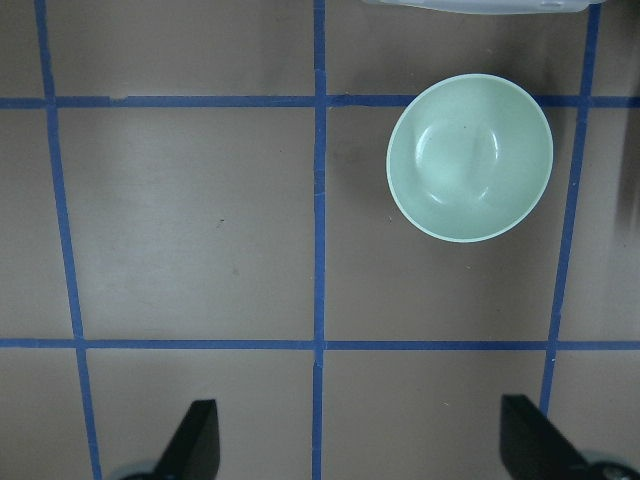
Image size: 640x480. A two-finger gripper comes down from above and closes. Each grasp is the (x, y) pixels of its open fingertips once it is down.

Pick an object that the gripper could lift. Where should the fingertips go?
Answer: [[434, 242], [458, 156]]

